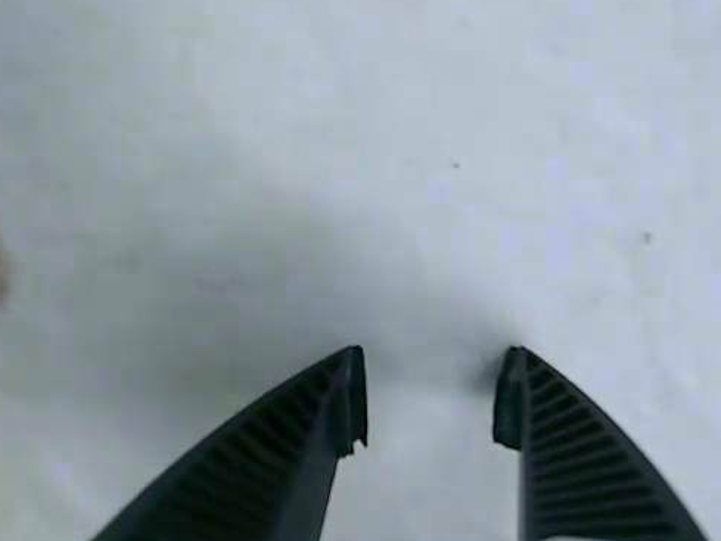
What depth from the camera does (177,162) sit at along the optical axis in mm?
116

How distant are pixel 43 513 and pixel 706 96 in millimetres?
156

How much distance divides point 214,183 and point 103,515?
0.263 feet

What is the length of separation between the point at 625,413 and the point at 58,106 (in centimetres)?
12.1

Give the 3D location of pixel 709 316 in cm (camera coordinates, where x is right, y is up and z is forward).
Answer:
(6.8, -0.9, 12.6)

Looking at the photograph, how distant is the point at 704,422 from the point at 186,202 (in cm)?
11.2

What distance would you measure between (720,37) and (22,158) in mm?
120

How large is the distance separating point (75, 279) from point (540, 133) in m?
0.089

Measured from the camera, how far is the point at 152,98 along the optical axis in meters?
0.112

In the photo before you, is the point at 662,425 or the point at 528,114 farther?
the point at 662,425

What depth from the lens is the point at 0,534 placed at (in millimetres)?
150

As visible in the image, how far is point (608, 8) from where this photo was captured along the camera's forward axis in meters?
0.107

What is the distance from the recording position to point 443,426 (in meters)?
0.136

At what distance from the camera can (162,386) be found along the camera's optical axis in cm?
13.4

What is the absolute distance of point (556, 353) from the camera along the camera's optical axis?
130 millimetres

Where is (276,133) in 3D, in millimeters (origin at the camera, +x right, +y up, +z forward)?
(-14, 23, 114)

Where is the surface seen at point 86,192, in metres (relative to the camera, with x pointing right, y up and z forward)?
(-0.048, 0.014, 0.119)

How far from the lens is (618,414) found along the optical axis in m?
0.135

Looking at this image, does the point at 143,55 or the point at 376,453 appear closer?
the point at 143,55

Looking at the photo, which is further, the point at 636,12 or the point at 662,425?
the point at 662,425

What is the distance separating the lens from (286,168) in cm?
11.6
